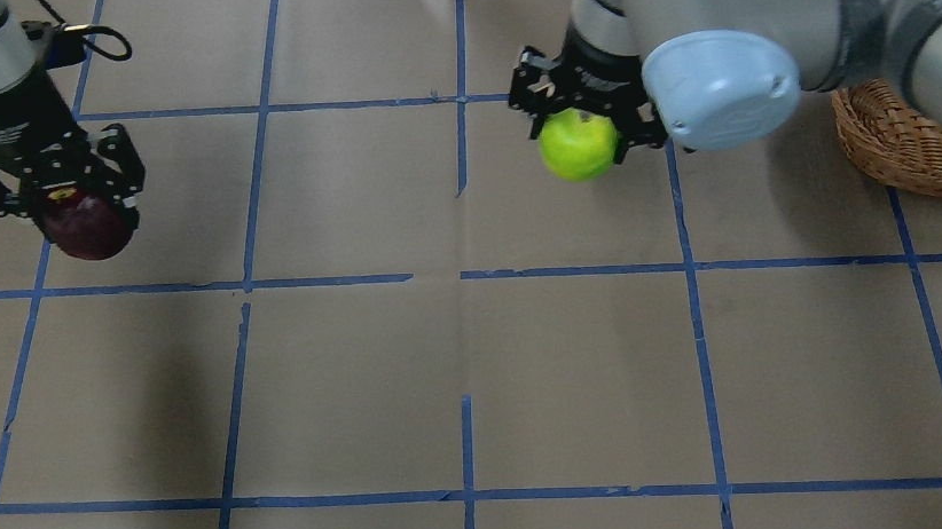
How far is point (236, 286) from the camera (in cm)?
89.5
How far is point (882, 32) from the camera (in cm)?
44.0
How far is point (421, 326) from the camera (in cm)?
86.3
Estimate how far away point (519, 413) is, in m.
0.82
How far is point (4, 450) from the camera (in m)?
0.83
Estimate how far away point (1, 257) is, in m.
0.93
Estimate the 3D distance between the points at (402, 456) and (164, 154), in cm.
48.4
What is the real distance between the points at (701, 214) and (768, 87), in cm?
48.8
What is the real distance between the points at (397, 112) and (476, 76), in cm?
10.9
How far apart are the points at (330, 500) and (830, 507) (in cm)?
48.2
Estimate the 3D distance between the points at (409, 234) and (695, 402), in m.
0.36
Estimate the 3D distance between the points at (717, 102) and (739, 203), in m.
0.51
